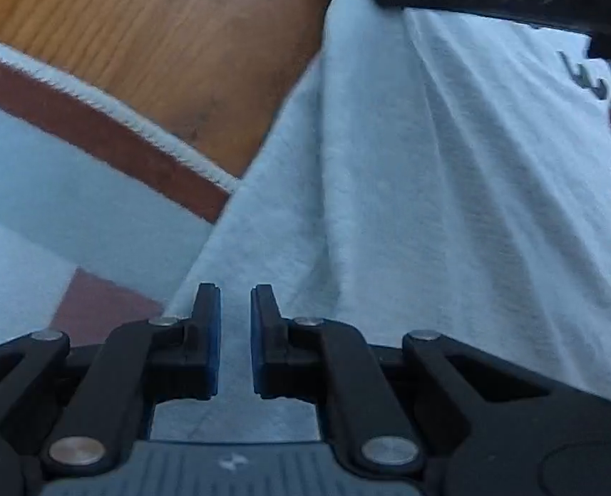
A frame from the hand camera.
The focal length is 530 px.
Prompt: How distant is pixel (67, 286) from pixel (371, 20), in m? Just the number.
Response: 0.159

Prompt: At what distance from the camera does pixel (406, 274) appear, in m? Just the number.
Response: 0.184

Prompt: I need the actual distance from pixel (594, 187) to pixel (585, 184), not the on-screen one. Give it in m. Just the number.
Response: 0.008

